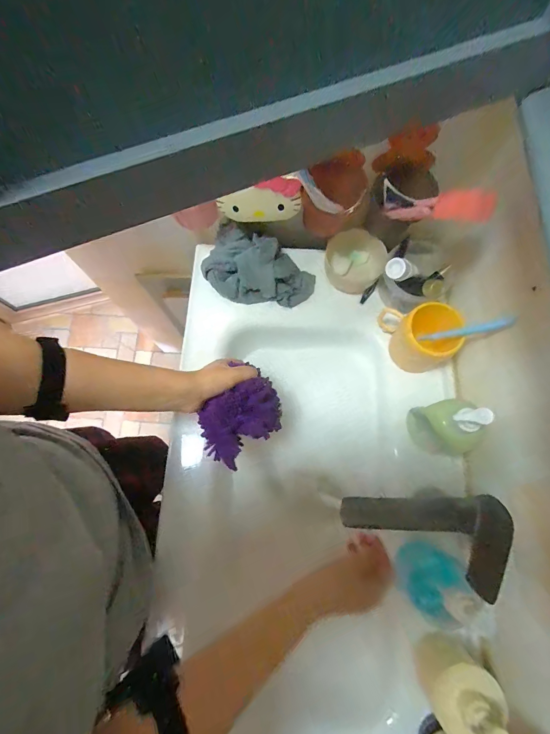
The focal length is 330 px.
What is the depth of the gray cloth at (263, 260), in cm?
58.9
